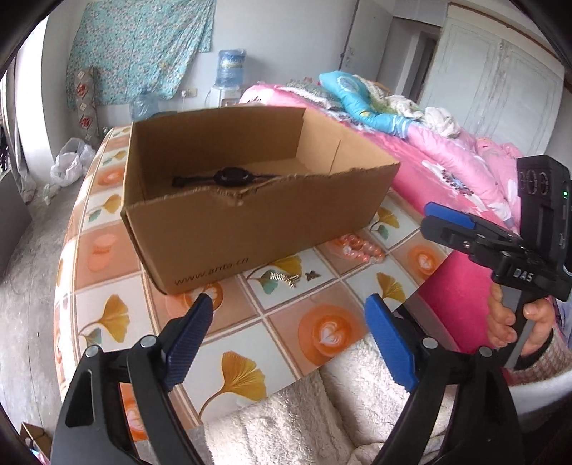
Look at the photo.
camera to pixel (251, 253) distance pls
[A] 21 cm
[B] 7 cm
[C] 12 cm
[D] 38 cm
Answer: [A] 21 cm
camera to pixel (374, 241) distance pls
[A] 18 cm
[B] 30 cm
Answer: [B] 30 cm
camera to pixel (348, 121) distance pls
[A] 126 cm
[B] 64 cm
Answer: [B] 64 cm
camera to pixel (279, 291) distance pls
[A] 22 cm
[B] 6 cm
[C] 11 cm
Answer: [A] 22 cm
